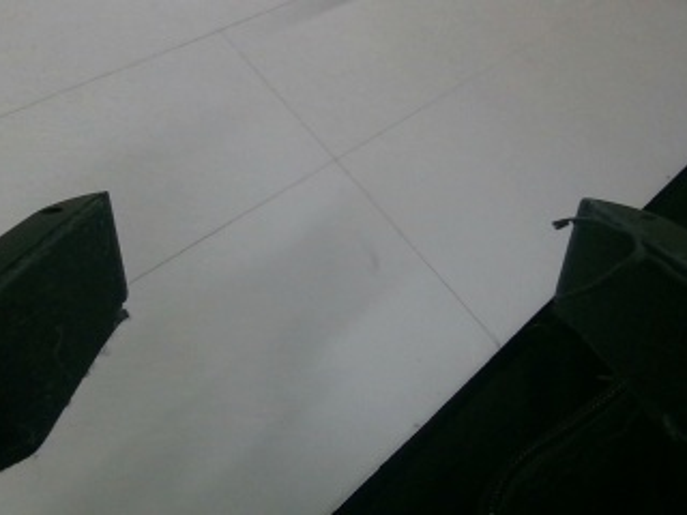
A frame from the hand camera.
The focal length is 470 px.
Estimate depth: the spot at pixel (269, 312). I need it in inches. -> Around 6.9 inches.
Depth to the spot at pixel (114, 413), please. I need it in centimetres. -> Around 14.9 centimetres.
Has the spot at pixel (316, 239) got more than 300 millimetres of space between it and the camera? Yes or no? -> No.
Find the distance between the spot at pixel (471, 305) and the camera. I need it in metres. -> Around 0.200 metres.
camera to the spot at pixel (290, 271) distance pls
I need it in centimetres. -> Around 18.5 centimetres.
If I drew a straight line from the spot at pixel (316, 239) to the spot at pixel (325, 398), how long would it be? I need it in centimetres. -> Around 6.4 centimetres.
